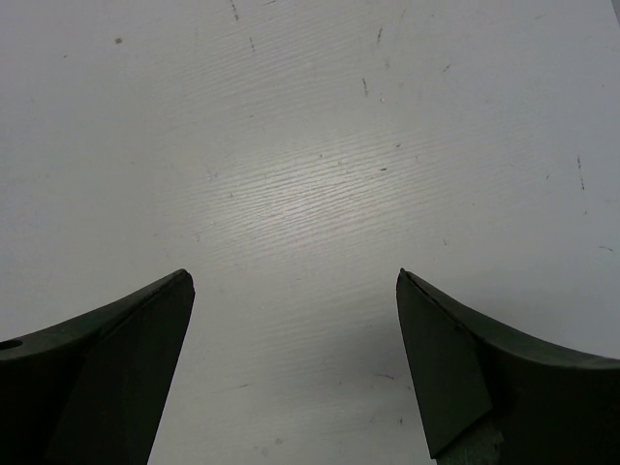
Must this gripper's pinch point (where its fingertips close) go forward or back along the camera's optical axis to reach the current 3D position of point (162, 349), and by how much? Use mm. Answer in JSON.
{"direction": "back", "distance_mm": 31}

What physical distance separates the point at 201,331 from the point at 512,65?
0.326m

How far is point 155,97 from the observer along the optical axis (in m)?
0.333

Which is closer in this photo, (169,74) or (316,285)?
(316,285)

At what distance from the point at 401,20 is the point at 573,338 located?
27.5 cm

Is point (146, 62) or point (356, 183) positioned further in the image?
point (146, 62)

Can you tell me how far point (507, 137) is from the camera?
285mm

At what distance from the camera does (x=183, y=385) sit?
32.1cm

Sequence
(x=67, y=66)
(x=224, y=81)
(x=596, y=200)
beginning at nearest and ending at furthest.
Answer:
(x=596, y=200) < (x=224, y=81) < (x=67, y=66)

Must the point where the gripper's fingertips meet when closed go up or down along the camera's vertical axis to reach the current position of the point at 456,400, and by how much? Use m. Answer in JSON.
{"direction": "down", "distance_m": 0.022}

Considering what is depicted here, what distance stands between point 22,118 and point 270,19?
252mm

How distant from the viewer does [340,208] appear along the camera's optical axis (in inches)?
11.96

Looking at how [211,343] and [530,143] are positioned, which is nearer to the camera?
[530,143]

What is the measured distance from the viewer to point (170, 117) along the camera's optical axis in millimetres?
330

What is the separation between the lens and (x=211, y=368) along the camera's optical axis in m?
0.318

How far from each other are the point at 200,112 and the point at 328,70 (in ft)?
0.378

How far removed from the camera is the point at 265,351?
1.019 ft

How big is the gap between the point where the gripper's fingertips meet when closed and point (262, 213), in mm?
172

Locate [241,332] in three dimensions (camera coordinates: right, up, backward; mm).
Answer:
(-57, -78, -314)

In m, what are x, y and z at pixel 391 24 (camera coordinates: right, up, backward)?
(0.065, 0.171, -0.302)

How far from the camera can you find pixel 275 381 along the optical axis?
309 millimetres

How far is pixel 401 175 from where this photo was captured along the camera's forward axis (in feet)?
0.974

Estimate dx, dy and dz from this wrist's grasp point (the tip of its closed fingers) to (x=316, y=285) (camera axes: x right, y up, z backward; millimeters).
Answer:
(11, -21, -156)

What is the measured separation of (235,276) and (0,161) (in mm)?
260

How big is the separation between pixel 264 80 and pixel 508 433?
0.309 meters

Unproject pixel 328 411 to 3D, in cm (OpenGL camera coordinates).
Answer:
(1.5, -13.8, -30.1)

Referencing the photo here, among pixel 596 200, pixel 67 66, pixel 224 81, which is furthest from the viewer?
pixel 67 66
